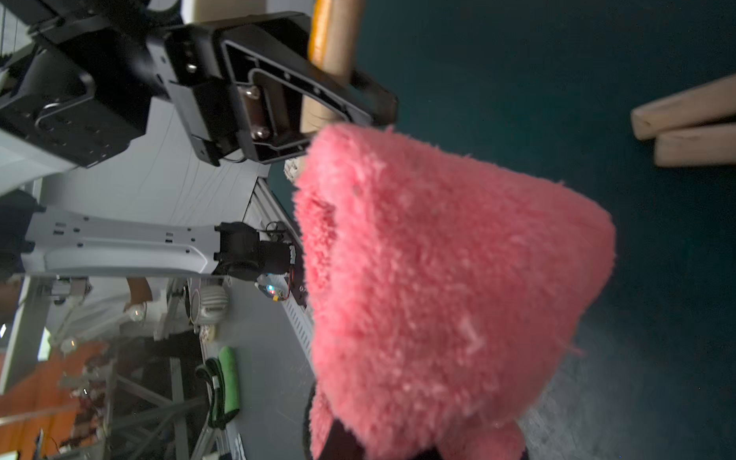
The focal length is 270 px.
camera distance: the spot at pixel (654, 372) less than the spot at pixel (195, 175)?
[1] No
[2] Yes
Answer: 2
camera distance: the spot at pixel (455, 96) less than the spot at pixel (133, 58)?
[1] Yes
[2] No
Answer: 2
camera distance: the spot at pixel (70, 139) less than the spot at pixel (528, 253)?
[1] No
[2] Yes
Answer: 1
